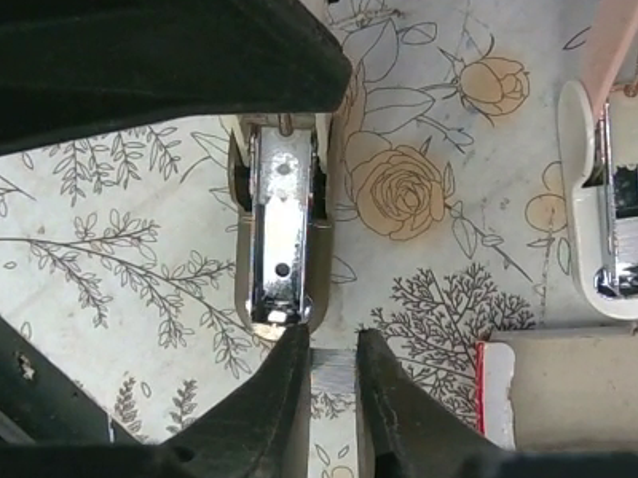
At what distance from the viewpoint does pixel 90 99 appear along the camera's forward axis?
108mm

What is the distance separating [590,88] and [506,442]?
9.8 centimetres

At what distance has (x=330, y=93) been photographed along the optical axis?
0.12 meters

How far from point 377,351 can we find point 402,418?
0.03 metres

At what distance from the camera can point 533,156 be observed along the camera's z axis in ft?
0.57

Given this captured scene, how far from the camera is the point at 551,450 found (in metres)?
0.18

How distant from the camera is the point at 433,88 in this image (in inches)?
6.94

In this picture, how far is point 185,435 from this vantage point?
0.276ft

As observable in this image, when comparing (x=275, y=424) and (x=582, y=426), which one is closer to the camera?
(x=275, y=424)

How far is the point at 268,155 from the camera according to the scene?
15.9 cm

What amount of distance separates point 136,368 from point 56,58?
0.12m

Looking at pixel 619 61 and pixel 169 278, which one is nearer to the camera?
pixel 619 61

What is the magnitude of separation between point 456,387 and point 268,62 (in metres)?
0.12

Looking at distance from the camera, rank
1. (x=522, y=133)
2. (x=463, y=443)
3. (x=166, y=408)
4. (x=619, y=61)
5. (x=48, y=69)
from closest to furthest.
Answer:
1. (x=463, y=443)
2. (x=48, y=69)
3. (x=619, y=61)
4. (x=522, y=133)
5. (x=166, y=408)

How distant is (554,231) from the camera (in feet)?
0.58

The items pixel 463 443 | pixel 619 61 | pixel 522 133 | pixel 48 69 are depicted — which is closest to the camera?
pixel 463 443

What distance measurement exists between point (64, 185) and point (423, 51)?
114 millimetres

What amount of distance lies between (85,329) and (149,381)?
0.03 meters

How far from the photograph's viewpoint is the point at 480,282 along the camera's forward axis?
180 millimetres

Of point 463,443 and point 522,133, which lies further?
point 522,133

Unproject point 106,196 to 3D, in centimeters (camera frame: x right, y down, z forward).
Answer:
(-6.5, -1.3, 19.2)

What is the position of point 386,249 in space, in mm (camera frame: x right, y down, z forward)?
(20, 3, 183)

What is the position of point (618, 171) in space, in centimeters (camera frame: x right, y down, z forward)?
(7.7, -1.7, 15.8)
